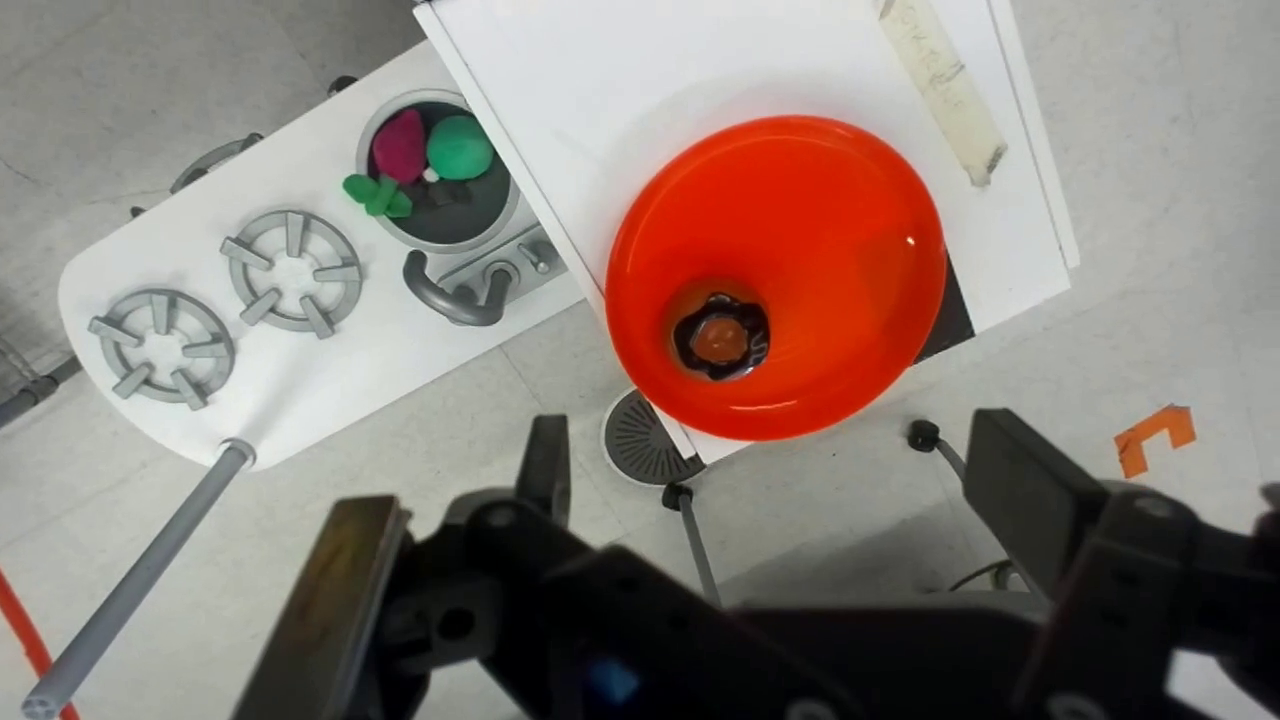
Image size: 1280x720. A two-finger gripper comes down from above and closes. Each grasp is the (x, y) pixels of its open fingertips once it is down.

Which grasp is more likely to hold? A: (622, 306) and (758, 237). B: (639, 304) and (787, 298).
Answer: B

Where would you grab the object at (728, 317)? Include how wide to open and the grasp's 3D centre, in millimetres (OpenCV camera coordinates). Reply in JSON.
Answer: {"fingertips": [[645, 354], [781, 295]], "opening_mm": 83, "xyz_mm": [42, -19, 413]}

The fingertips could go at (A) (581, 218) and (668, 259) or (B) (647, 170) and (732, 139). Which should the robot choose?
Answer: A

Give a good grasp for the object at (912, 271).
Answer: [[847, 305], [943, 335]]

